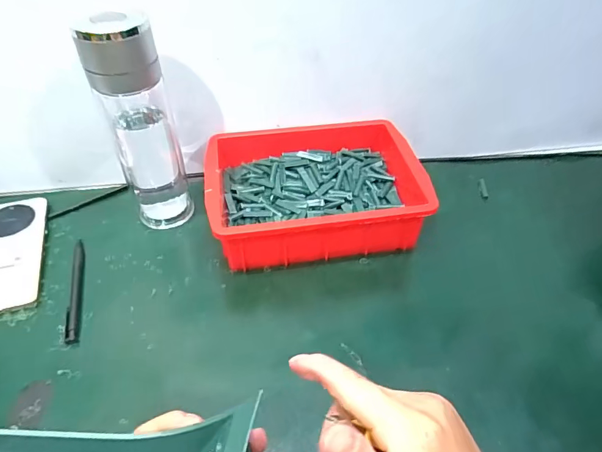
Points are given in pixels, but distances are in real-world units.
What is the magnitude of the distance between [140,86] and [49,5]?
298 mm

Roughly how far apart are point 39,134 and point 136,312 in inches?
12.67

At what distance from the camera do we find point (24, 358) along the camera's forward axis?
396 millimetres

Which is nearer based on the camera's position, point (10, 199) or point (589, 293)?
point (589, 293)

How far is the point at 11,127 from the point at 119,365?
1.263 ft

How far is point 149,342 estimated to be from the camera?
40.8 centimetres

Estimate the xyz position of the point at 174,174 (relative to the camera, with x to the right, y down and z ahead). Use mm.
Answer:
(-151, -61, 491)

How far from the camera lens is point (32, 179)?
0.558 metres

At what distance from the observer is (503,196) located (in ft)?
1.832

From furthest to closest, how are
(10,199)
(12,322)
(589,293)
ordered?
(10,199) > (589,293) > (12,322)

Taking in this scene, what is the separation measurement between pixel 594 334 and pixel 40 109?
736 millimetres

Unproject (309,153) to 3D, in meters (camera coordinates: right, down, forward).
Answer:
(0.012, -0.099, 0.561)

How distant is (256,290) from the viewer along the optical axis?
456 millimetres

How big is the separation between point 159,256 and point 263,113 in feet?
0.726

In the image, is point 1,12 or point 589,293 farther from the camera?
point 1,12

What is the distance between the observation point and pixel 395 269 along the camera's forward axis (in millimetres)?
486

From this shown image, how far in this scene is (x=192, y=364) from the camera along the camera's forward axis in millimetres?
400

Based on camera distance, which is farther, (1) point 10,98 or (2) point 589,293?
(1) point 10,98

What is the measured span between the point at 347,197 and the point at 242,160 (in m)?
0.151

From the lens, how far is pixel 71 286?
1.474ft

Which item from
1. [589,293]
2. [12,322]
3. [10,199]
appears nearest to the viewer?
[12,322]

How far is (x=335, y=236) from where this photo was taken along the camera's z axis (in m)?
0.449

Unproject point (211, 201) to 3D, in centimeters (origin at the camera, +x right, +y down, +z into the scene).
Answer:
(-9.7, -2.6, 44.6)
